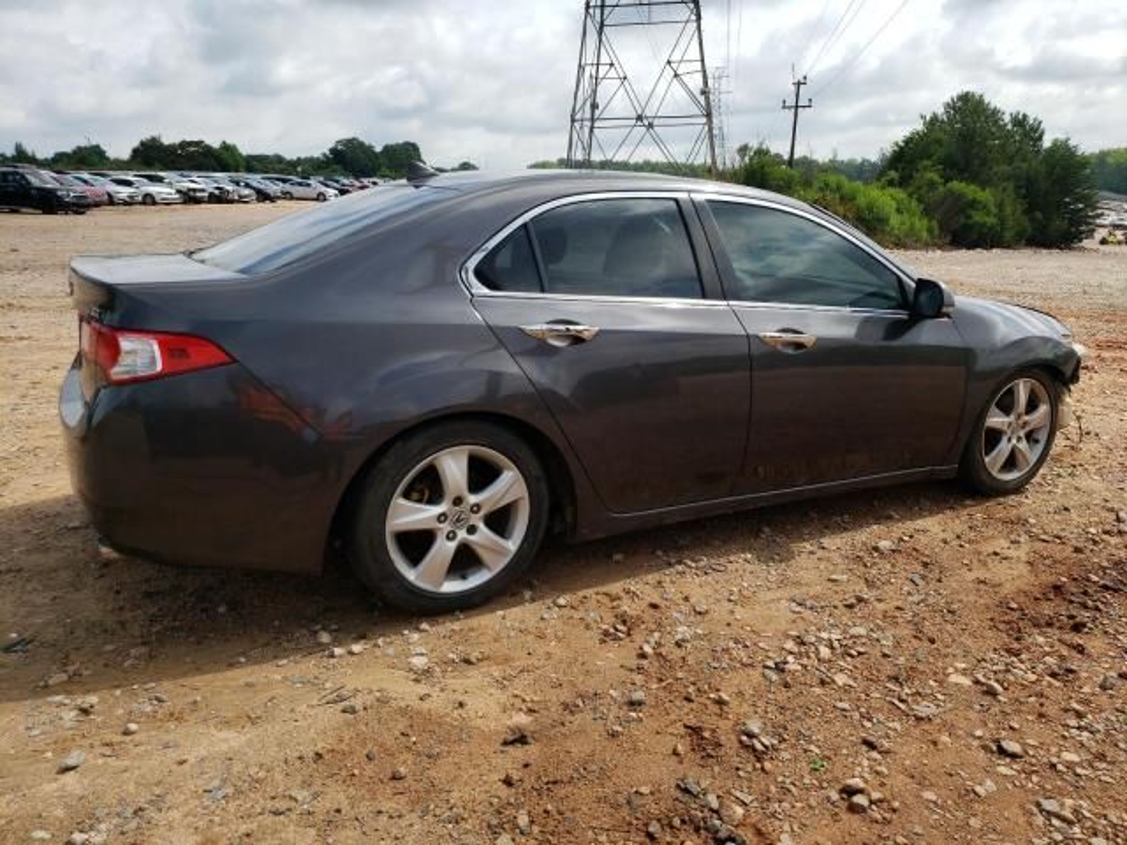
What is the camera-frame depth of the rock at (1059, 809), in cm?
242.6
